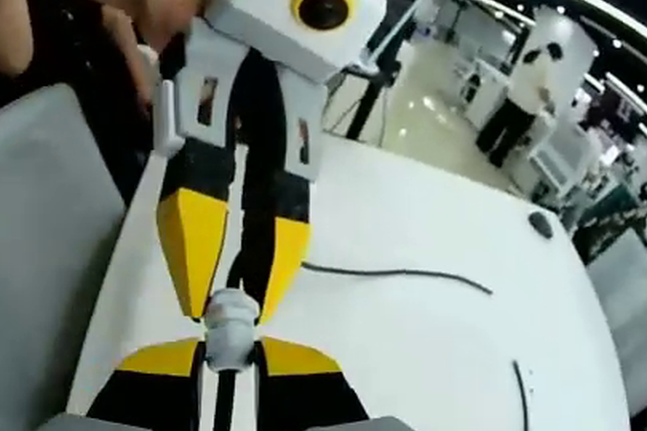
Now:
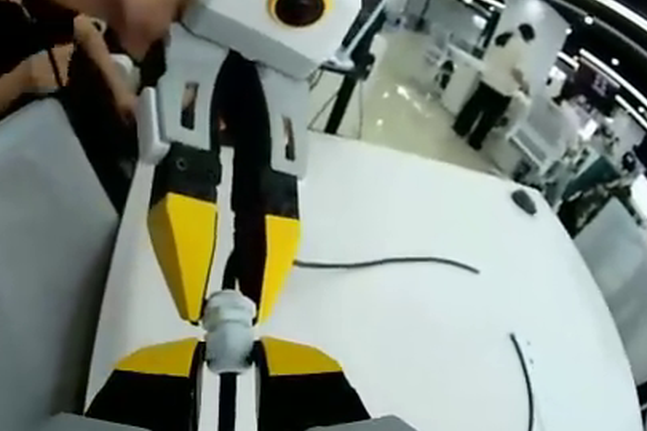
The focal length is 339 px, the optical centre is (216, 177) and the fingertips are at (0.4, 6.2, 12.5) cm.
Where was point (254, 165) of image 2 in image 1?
[267, 165]
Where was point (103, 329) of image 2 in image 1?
[99, 316]
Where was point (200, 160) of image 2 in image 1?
[214, 157]
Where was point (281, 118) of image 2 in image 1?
[298, 121]
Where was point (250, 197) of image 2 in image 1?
[260, 197]
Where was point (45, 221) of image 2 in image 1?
[52, 204]
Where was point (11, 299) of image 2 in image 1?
[10, 280]
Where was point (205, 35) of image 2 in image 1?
[226, 32]
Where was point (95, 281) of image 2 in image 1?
[96, 269]
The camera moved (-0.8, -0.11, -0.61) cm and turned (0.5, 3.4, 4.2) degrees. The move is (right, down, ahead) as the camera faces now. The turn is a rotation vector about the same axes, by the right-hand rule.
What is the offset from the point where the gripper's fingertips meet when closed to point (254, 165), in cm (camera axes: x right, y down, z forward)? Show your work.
Same point in image 1: (267, 165)
Lens distortion: small
Without the rotation = (267, 165) rotated by (-0.5, -3.4, -4.2) degrees = (246, 165)
Parallax in x = 246 - 254 = -8 px, too small to triangulate
Depth ~ 16.1 cm
Right of the camera = (x - centre x) * depth / focal length = (254 - 216) * 16.1 / 339 = 1.8 cm
Down from the camera = (y - centre y) * depth / focal length = (165 - 177) * 16.1 / 339 = -0.6 cm
From the fingertips = (right, down, depth) - fingertips = (1.8, -0.6, 16.1) - (0.4, 6.2, 12.5) = (1.4, -6.8, 3.6) cm
Between the fingers? no
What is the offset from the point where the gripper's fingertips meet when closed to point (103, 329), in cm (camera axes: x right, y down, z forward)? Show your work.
Same point in image 1: (99, 316)
Lens distortion: too large to triangulate
Depth ~ 27.3 cm
Right of the camera ~ -10.3 cm
Down from the camera ~ 13.8 cm
From the fingertips = (right, down, depth) - fingertips = (-10.3, 13.8, 27.3) - (0.4, 6.2, 12.5) = (-10.7, 7.6, 14.8) cm
Between the fingers? no
